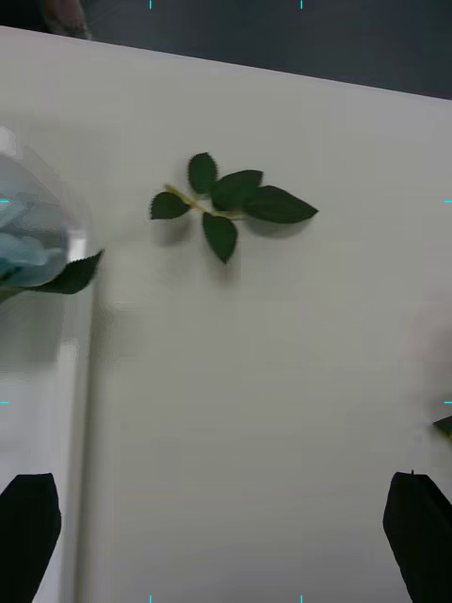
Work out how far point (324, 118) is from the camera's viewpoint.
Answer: 14.8 inches
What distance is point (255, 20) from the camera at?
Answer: 53.5 inches
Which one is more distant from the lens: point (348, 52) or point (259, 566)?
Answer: point (348, 52)
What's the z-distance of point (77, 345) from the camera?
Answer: 9.9 inches
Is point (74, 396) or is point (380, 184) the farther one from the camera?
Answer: point (380, 184)
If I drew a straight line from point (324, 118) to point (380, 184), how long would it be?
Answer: 3.5 inches
